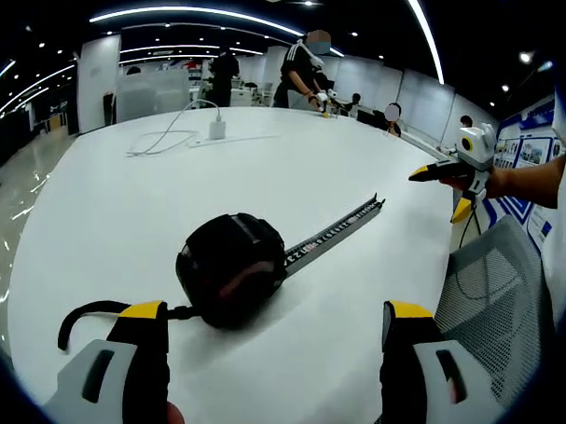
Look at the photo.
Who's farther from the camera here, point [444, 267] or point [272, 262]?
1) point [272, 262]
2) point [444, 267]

2

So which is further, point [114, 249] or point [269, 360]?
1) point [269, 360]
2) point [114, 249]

2

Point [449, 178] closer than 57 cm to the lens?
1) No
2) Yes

2

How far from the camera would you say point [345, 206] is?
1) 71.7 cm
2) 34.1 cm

2

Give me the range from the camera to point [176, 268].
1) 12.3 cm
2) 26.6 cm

1

